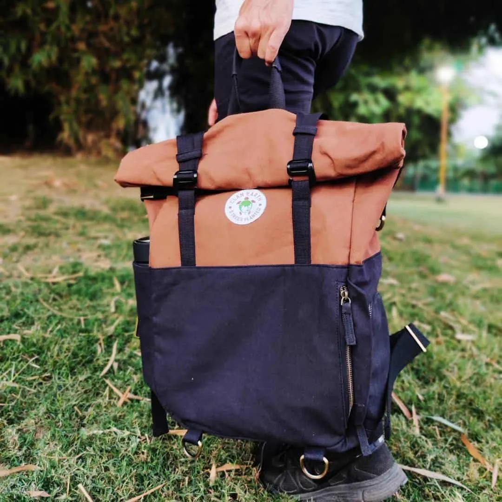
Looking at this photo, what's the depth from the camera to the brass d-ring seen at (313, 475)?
41.0 in.
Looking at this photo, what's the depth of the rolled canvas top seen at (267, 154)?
40.2 in.
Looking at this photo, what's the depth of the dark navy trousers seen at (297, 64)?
44.9 in.
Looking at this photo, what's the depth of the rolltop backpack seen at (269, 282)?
39.5 in.
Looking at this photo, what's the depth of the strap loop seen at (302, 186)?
39.3 in.
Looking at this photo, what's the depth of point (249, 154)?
40.6 in.
